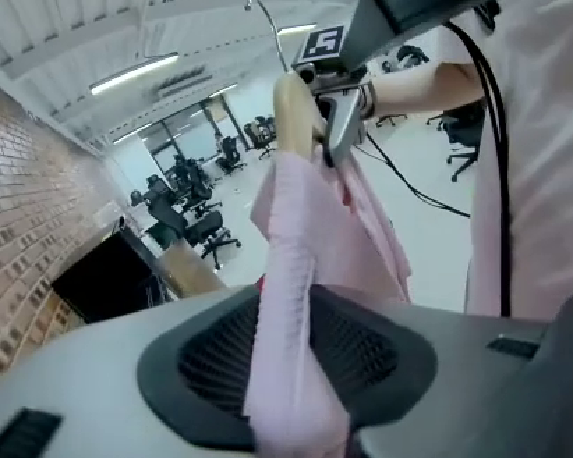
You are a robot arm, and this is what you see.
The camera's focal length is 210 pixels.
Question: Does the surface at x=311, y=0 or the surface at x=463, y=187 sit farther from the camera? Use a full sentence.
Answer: Of the surface at x=311, y=0 and the surface at x=463, y=187, the one with the larger depth is the surface at x=311, y=0.

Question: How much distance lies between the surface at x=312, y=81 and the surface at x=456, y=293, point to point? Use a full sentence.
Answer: The estimated distance from the surface at x=456, y=293 to the surface at x=312, y=81 is 1.98m.

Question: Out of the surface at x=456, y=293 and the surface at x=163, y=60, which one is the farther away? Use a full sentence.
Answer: Of the pair the surface at x=456, y=293 and the surface at x=163, y=60, the one farther out is the surface at x=163, y=60.

